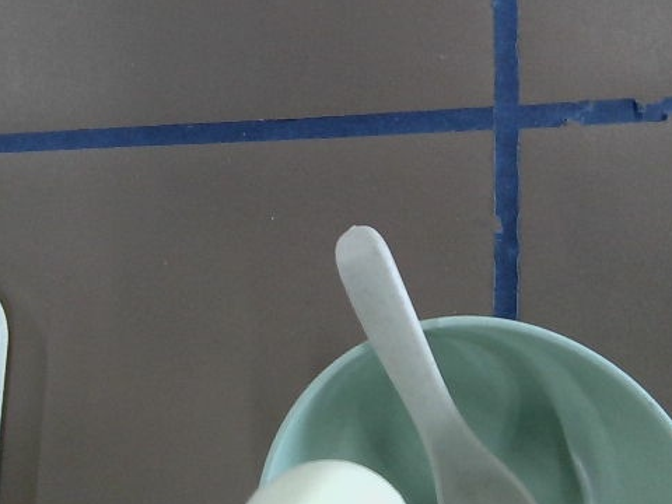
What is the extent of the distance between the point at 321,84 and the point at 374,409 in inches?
5.62

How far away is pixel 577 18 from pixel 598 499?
186mm

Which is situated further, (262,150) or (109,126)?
(109,126)

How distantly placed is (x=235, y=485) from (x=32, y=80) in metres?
0.22

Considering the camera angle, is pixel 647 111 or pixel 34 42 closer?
pixel 647 111

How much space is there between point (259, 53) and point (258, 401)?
156 millimetres

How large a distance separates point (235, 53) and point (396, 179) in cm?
9.9

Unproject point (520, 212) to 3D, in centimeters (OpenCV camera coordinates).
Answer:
(7.3, -1.6, 25.8)

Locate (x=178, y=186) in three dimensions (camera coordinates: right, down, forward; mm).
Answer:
(-72, -30, 297)

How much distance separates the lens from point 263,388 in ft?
0.90

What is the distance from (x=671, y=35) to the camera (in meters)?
0.25

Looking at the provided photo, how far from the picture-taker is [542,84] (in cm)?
26.3

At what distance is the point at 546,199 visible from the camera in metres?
0.26

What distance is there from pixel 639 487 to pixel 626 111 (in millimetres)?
140

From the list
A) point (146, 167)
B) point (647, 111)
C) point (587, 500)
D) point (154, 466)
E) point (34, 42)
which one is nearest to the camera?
point (587, 500)

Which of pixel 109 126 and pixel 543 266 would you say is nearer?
pixel 543 266

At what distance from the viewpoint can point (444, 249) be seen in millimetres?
263

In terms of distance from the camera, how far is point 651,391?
237 mm

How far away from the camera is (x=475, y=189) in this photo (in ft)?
0.86

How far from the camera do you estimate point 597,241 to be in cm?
24.9

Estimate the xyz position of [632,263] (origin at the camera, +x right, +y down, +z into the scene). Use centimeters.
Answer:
(11.2, 0.5, 24.5)

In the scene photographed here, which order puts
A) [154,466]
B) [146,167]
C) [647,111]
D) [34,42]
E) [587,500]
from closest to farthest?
1. [587,500]
2. [647,111]
3. [154,466]
4. [146,167]
5. [34,42]

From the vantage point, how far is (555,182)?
25.6 cm
